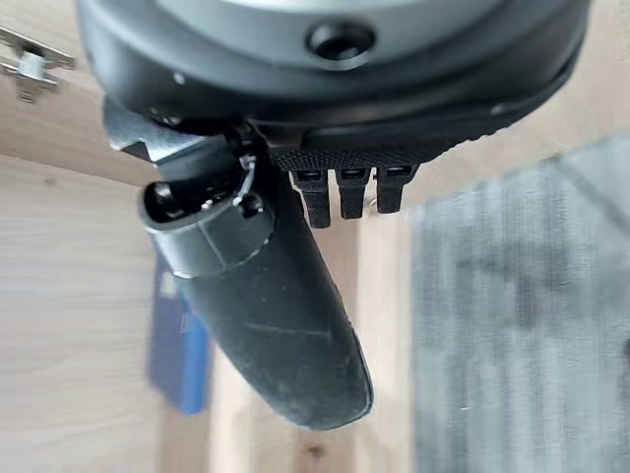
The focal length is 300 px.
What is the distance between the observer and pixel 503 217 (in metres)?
0.603

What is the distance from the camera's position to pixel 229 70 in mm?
47

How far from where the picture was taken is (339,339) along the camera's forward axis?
0.107m

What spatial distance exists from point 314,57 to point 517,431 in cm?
72.8

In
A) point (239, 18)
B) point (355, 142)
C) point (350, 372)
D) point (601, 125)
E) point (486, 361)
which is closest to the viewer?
point (239, 18)

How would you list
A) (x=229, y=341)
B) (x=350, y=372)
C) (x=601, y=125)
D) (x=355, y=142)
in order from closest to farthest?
1. (x=355, y=142)
2. (x=229, y=341)
3. (x=350, y=372)
4. (x=601, y=125)

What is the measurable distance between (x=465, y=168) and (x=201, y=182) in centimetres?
65.0

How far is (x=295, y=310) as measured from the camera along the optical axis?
0.090 metres

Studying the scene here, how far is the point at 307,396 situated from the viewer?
11.2 centimetres

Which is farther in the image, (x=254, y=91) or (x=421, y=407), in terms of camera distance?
(x=421, y=407)

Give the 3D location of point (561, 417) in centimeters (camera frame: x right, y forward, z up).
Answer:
(42.2, 50.5, -29.1)

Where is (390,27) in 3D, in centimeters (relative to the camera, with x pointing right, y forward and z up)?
(1.1, 4.3, 3.2)

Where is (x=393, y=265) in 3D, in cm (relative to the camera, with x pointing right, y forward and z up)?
(19.8, 74.7, -4.8)

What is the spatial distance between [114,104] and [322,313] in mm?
76

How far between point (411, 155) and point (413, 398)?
0.753 meters

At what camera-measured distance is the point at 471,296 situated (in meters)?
0.630

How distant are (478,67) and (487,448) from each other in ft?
2.456

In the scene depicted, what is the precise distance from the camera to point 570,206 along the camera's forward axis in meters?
0.530

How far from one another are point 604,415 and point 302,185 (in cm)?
65.5

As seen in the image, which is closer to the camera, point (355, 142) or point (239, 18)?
point (239, 18)

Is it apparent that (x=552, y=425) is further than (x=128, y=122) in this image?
Yes

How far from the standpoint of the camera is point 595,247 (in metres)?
0.500

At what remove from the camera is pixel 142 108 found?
0.184ft
